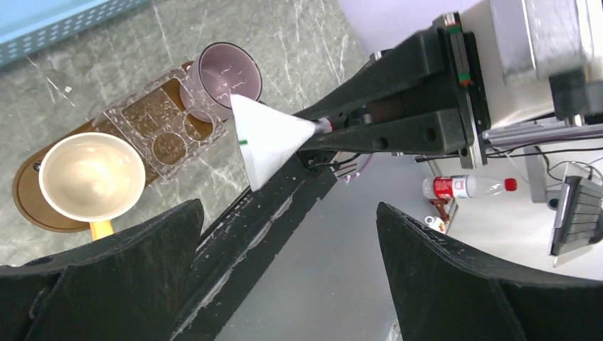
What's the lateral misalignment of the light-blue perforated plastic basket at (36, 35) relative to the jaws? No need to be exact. 268 mm to the left
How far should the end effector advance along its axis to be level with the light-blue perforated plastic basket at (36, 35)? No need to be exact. 223 mm
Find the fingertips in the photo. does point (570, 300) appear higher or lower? lower
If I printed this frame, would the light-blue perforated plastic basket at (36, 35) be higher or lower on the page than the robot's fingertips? higher
